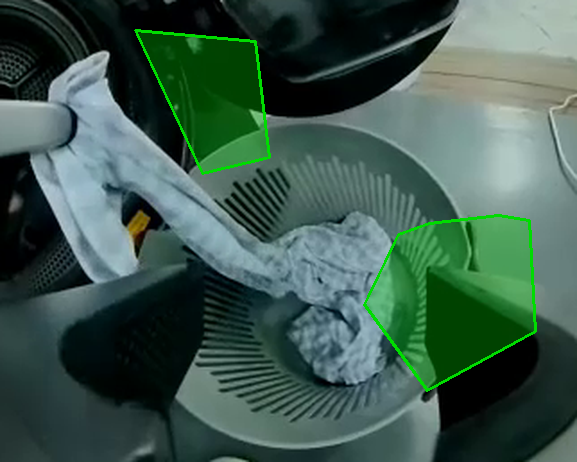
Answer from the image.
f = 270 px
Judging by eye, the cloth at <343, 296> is 457 mm from the camera.
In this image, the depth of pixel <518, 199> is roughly 435 mm.
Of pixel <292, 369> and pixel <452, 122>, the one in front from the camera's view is pixel <292, 369>.
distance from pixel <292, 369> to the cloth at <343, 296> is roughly 150 mm
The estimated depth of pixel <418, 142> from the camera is 579 mm.
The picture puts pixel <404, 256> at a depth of 453 mm.
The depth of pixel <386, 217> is 410 mm.
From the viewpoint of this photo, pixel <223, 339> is 400 mm away.
